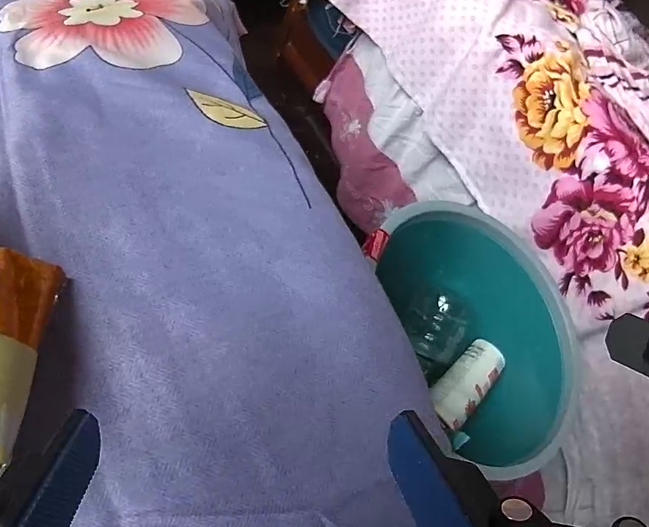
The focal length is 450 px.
Question: The point at column 23, row 114 and the point at column 408, row 199: how much farther off is the second one? Roughly is fine.
Answer: 0.41 meters.

Question: Identify the one closer to the camera: the point at column 48, row 478 or the point at column 184, row 229.
Answer: The point at column 48, row 478.

Question: For my depth test, please say which of the point at column 474, row 17 and the point at column 326, row 366 is the farther object.
Answer: The point at column 474, row 17.

Question: Using depth, how far is the point at column 48, row 478 from the point at column 184, row 229? Roughly is fine.
Answer: 0.16 meters.

Question: Say the depth of the point at column 584, row 50. Roughly is fine.
Answer: 0.45 meters.

Question: Estimate, in the real 3D scene, the distance from the point at column 326, row 366 to the point at column 23, row 114. Roughly is fine.
Answer: 0.22 meters.

